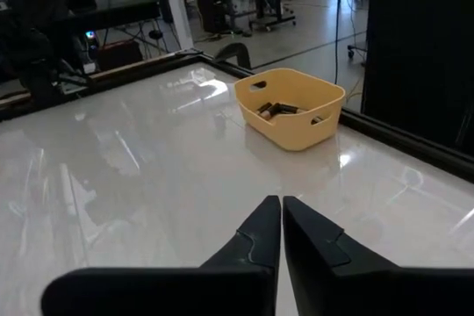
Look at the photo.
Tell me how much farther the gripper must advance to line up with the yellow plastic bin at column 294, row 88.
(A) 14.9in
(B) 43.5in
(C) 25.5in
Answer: (A) 14.9in
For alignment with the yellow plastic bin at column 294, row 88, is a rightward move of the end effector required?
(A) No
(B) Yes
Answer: (B) Yes
